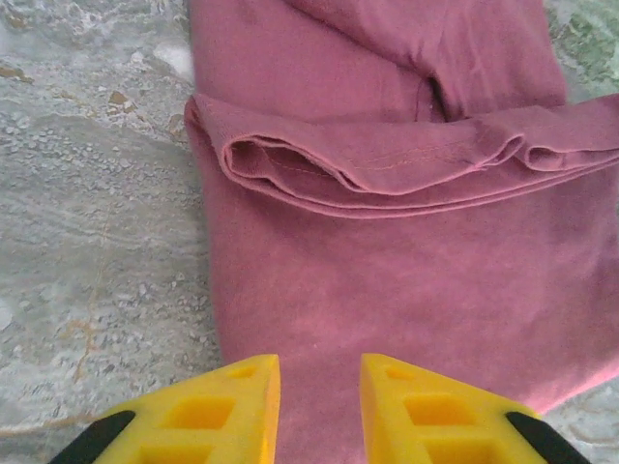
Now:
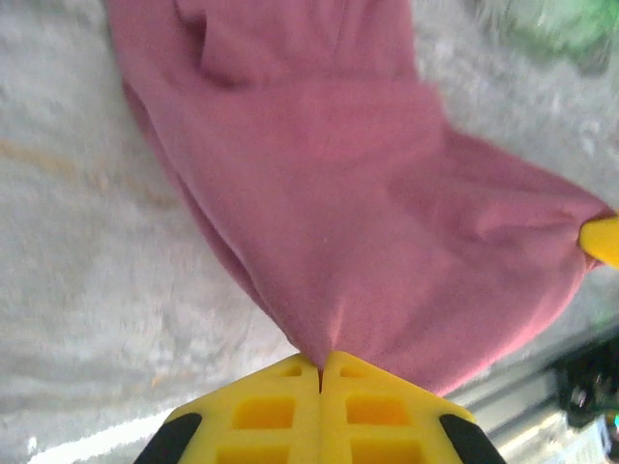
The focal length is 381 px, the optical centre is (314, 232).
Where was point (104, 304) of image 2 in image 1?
out of view
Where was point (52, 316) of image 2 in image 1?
out of view
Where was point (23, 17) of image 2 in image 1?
out of view
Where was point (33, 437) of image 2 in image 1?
out of view
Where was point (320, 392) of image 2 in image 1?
on the gripper
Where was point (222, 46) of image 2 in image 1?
out of view
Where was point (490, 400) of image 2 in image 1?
out of view
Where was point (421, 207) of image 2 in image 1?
out of view
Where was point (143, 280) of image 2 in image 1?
out of view
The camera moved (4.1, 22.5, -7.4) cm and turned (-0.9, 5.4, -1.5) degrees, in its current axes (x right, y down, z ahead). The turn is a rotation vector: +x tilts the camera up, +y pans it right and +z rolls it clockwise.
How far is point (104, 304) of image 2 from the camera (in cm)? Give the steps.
In image 1: out of view, so can't triangulate
Estimated depth ≈ 18.9 cm
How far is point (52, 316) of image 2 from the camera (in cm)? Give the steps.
In image 1: out of view, so can't triangulate
Estimated depth ≈ 17.9 cm
